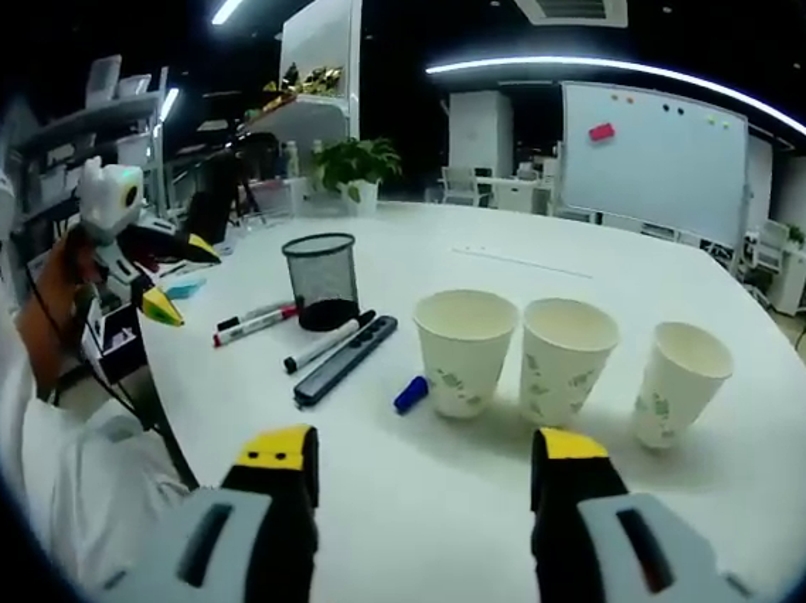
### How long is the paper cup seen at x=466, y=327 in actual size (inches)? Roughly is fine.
Approximately 4 inches.

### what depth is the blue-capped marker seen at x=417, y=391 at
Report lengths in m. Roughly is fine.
Approximately 0.23 meters.

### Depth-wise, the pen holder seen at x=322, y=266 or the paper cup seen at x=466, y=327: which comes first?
The paper cup.

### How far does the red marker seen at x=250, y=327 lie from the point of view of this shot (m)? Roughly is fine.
Approximately 0.32 meters.

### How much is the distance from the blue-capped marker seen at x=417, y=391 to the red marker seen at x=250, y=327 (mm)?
Approximately 233 millimeters.

